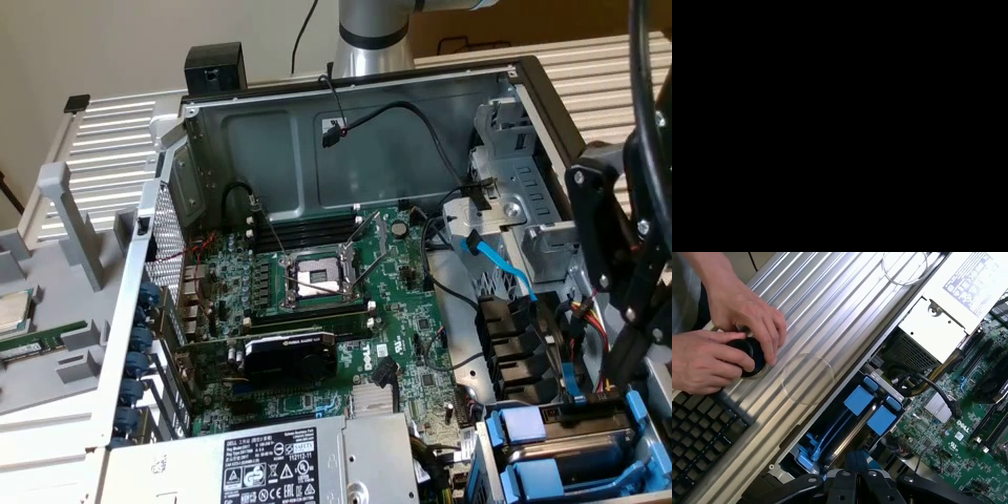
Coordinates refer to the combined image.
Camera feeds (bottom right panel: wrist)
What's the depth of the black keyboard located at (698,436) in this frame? Looks like 12.9 inches.
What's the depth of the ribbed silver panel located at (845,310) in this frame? Looks like 15.5 inches.
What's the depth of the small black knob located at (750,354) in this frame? Looks like 12.8 inches.
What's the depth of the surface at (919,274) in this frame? Looks like 16.0 inches.
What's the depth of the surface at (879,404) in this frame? Looks like 8.9 inches.
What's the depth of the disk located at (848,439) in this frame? Looks like 8.7 inches.
